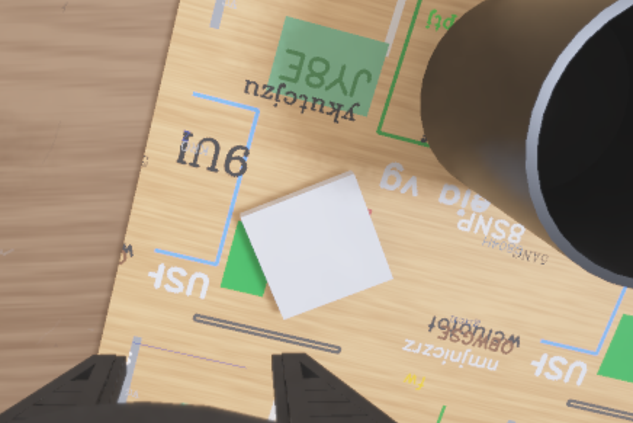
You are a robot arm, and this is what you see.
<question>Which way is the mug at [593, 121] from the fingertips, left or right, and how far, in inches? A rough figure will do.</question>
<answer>right: 6 in</answer>
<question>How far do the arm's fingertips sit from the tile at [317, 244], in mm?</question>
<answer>127 mm</answer>
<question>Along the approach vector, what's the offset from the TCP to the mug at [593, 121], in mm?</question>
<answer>122 mm</answer>
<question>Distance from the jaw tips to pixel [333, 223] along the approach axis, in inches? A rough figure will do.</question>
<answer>5 in</answer>
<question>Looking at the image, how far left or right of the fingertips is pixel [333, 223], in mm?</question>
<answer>right: 48 mm</answer>
